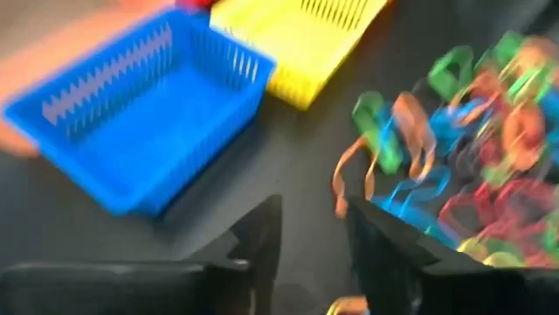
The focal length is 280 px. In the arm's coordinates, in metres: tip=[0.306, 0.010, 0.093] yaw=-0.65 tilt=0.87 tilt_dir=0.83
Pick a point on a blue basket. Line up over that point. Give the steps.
Blue basket: pixel (134, 117)
Where the gripper would land: (281, 260)
Offset right in the picture ≈ -0.125 m
Offset up in the picture ≈ 0.112 m
Picture right, in the arm's axes = (cos(yaw), sin(yaw)) = (cos(-0.65), sin(-0.65)) = (0.796, -0.605)
Picture up, in the arm's axes = (-sin(yaw), cos(yaw)) = (0.605, 0.796)
Move = offset right × picture right + offset up × picture up = -0.125 × (0.796, -0.605) + 0.112 × (0.605, 0.796) = (-0.032, 0.165) m
New position = tip + move = (0.306, 0.010) + (-0.032, 0.165) = (0.274, 0.175) m
Length of the move = √((-0.032)² + 0.165²) = 0.168 m
Already lined up (within 0.02 m)? 0.168 ≥ 0.02, so no
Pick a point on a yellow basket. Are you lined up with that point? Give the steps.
Yellow basket: pixel (306, 31)
Where the gripper would land: (281, 260)
Offset right in the picture ≈ 0.027 m
Offset up in the picture ≈ 0.243 m
Picture right, in the arm's axes = (cos(yaw), sin(yaw)) = (cos(-0.65), sin(-0.65)) = (0.796, -0.605)
Picture up, in the arm's axes = (-sin(yaw), cos(yaw)) = (0.605, 0.796)
Move = offset right × picture right + offset up × picture up = 0.027 × (0.796, -0.605) + 0.243 × (0.605, 0.796) = (0.169, 0.177) m
New position = tip + move = (0.306, 0.010) + (0.169, 0.177) = (0.475, 0.187) m
Length of the move = √(0.169² + 0.177²) = 0.245 m
Lined up (within 0.02 m)? 0.245 ≥ 0.02, so no
